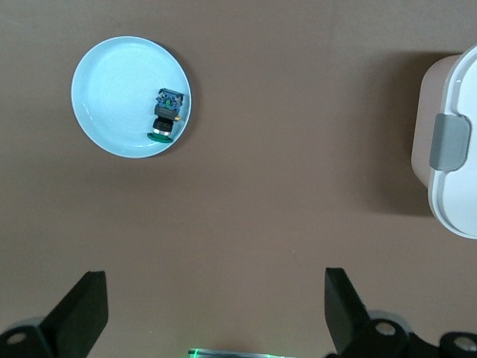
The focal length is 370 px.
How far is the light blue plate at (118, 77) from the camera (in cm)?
56.3
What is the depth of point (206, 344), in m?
0.67
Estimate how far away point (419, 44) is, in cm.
53.5
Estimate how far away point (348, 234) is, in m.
0.61
